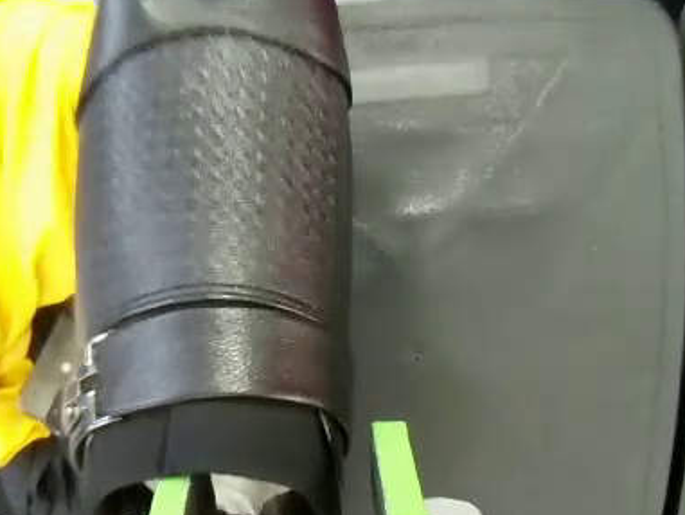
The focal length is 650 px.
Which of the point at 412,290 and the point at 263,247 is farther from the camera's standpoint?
the point at 412,290

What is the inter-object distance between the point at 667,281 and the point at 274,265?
15.6 centimetres

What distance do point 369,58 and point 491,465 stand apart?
15.7cm

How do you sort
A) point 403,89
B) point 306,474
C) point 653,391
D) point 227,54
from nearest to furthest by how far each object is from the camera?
point 306,474, point 227,54, point 403,89, point 653,391

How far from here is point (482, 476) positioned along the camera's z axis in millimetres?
242

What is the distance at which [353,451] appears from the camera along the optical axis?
0.242 m

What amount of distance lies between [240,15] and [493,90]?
91 mm

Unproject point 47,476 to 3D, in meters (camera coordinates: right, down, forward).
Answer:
(-0.365, 0.272, 0.722)

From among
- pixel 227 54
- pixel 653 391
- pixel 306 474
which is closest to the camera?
pixel 306 474

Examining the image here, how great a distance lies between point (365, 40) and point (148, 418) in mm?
138

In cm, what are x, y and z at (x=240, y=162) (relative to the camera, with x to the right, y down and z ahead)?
(-2.5, -2.3, 15.8)

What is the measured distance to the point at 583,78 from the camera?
21.0 cm

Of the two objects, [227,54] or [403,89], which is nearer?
[227,54]

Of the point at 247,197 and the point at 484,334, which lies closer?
the point at 247,197

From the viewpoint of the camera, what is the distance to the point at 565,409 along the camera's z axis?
236mm

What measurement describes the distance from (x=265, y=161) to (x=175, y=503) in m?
0.085

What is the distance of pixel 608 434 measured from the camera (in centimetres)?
23.8

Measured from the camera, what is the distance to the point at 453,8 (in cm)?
20.4

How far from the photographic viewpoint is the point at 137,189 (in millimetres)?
158

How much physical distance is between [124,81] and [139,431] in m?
0.093

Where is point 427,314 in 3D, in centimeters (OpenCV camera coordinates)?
(3.0, 2.0, 22.8)

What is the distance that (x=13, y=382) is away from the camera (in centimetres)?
72.5

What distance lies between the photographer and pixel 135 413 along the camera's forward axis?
140 millimetres
